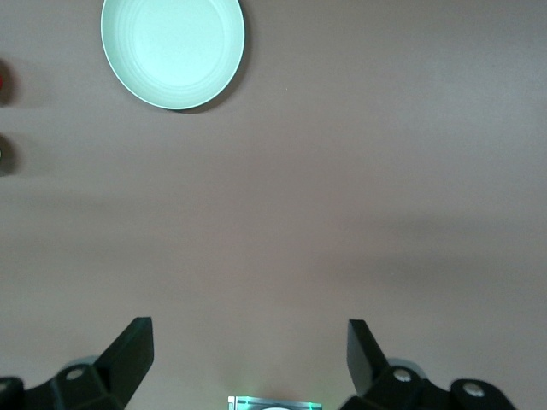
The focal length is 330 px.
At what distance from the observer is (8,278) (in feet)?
2.097

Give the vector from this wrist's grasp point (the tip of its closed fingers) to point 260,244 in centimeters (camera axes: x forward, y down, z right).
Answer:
(43.4, 1.0, -1.7)

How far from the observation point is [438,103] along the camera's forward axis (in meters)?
0.534

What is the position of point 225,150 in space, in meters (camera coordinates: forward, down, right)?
(0.569, -0.095, -0.087)

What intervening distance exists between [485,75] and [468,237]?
10.60 inches

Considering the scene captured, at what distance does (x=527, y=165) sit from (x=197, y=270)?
600 millimetres

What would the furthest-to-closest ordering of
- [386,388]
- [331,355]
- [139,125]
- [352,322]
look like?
[331,355], [139,125], [352,322], [386,388]

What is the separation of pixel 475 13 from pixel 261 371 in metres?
0.724

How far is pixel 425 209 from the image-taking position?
22.42 inches

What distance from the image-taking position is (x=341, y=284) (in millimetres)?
605

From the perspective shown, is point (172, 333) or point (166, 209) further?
point (172, 333)

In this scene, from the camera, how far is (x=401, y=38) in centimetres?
51.8

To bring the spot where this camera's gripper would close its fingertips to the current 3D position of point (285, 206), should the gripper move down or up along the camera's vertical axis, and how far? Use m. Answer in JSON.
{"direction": "up", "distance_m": 0.060}

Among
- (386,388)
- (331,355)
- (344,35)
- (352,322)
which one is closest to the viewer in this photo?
(386,388)

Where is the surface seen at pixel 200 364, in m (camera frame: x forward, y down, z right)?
(0.656, 0.315, -0.150)

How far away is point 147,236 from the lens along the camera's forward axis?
0.607 m

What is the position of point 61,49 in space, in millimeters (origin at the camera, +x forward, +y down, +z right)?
(547, -262, -358)

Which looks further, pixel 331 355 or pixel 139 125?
pixel 331 355

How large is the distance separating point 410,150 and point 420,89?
99 millimetres

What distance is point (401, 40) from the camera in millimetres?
518

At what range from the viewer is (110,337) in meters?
0.654

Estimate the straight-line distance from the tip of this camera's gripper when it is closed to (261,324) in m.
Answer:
0.495

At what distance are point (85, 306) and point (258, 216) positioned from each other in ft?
1.282

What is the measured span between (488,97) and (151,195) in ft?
1.934

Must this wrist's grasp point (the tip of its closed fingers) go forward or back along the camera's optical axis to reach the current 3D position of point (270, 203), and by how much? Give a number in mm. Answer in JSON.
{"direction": "forward", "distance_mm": 419}

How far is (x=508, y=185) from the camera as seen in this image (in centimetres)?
55.4

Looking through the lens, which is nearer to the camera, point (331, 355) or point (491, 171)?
point (491, 171)
